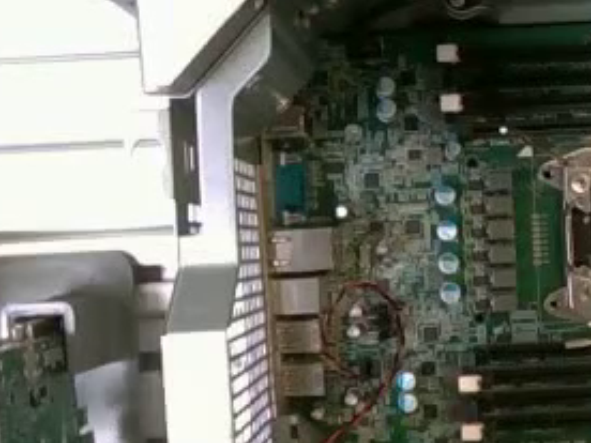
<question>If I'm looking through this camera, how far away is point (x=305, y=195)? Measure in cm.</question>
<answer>It's roughly 36.5 centimeters from the lens.</answer>
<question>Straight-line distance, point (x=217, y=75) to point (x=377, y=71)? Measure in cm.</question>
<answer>Roughly 14.2 centimeters in a straight line.</answer>
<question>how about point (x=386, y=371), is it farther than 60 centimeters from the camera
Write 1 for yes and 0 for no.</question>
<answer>0</answer>
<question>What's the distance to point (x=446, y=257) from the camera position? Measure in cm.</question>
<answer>Point (x=446, y=257) sits about 35.1 centimeters away.</answer>
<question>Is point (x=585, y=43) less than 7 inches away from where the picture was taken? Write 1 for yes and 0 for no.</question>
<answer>0</answer>
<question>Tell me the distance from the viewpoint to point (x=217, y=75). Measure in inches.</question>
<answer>9.3 inches.</answer>
